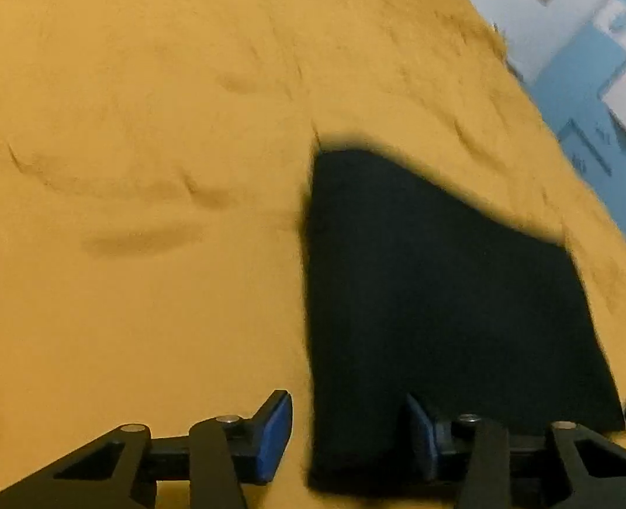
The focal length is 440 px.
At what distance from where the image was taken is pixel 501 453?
0.08 m

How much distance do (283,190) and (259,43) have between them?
256 millimetres

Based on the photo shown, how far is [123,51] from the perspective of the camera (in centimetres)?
32.6

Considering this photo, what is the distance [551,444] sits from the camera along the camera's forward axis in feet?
0.25

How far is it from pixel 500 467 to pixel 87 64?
37.1 centimetres

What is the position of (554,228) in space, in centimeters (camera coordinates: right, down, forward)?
(29.2, -3.7, 46.7)

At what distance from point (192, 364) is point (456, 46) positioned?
3.342ft

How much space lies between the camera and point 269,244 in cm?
24.3

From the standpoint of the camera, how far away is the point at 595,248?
494mm

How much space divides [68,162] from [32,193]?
1.31 inches

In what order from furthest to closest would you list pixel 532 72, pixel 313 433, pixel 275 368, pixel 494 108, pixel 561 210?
1. pixel 532 72
2. pixel 494 108
3. pixel 561 210
4. pixel 275 368
5. pixel 313 433

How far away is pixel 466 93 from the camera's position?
662mm

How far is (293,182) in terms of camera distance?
0.29 m

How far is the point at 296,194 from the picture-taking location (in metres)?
0.28

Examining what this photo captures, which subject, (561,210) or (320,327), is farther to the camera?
(561,210)

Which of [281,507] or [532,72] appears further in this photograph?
[532,72]

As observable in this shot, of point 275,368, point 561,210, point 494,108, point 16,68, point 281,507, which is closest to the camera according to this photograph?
point 281,507

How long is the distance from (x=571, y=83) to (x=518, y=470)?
2230 millimetres

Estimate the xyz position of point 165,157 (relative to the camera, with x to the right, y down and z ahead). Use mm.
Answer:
(-93, -62, 257)

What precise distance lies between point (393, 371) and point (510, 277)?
0.13 m

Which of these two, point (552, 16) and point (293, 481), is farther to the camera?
point (552, 16)

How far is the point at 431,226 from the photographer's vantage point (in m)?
0.25

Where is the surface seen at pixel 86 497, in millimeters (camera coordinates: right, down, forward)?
(-41, 41, 60)
